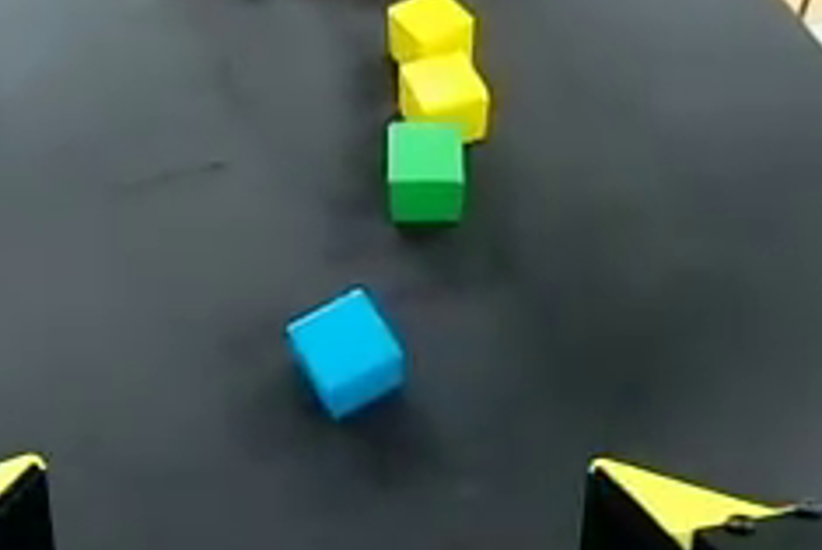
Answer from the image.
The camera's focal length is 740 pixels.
[request] What gripper opening do I need for the blue cube at [344, 345] in cm? Return JSON.
[reply] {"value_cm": 3.2}
[request] What's the camera's distance to the blue cube at [344, 345] in cm? Return JSON.
[reply] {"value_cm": 25.0}
